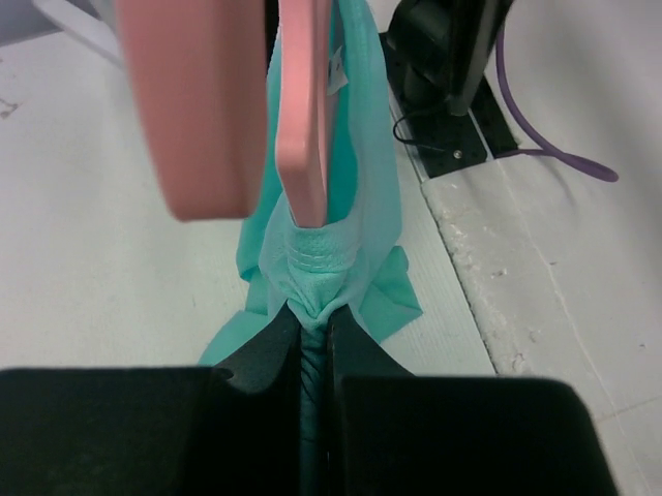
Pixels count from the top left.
From the camera's point of view, is the spot at (88,18) or the spot at (581,371) farther away? -> the spot at (88,18)
Tell me if the spot at (52,59) is nearer to the camera than 20 cm. Yes or no? -> no
In the actual world, the spot at (581,371) is how far from the spot at (52,59)? -> about 72.0 cm
Given 100 cm, is the spot at (54,210) nearer the camera than that? Yes or no? -> yes
Compute the depth of the spot at (399,279) in camera coordinates. -> about 42.5 cm
What distance is the spot at (552,283) from the camera at? -> about 42.1 cm
